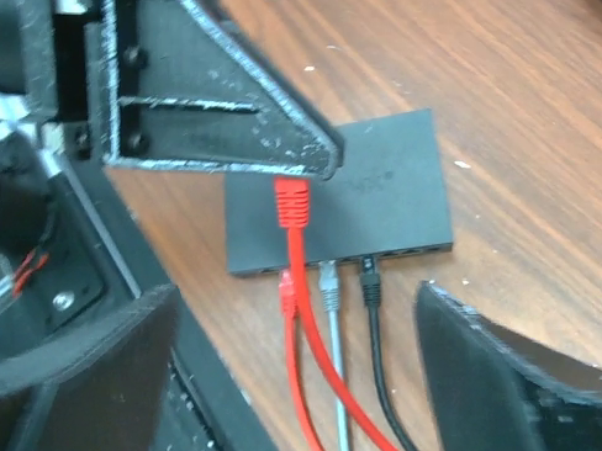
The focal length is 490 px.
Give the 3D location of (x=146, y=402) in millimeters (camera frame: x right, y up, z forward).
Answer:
(-38, -43, 117)

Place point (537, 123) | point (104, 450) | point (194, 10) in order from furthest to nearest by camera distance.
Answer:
point (537, 123) → point (194, 10) → point (104, 450)

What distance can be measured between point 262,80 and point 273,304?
8.66 inches

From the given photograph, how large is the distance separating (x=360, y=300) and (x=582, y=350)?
143mm

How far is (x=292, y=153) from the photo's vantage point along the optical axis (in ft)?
0.574

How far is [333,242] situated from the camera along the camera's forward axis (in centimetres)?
33.5

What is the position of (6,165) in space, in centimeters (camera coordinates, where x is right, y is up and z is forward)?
(-27.6, 5.6, 45.0)

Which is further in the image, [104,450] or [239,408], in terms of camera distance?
[239,408]

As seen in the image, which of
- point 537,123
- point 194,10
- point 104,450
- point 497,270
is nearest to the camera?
point 104,450

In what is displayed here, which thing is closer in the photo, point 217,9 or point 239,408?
point 217,9

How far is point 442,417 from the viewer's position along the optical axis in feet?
0.386

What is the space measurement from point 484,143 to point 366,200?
98mm

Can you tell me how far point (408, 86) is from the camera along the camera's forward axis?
14.96 inches

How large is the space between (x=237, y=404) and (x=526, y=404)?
301mm

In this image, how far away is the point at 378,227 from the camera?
1.080ft

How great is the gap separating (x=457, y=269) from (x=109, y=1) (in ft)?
0.868

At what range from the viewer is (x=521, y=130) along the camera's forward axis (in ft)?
1.142

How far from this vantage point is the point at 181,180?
0.411 meters

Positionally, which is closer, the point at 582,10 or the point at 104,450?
the point at 104,450

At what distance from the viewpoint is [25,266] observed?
0.414 m

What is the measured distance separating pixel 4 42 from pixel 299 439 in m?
0.283

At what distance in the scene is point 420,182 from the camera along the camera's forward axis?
330mm

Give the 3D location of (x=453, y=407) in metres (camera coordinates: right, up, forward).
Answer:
(0.035, -0.041, 0.109)
